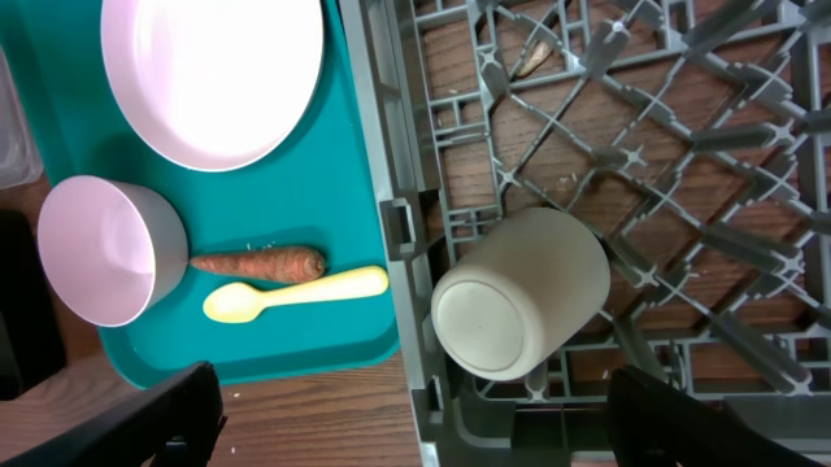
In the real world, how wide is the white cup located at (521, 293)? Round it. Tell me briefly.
The white cup located at (521, 293) is approximately 6 centimetres in width.
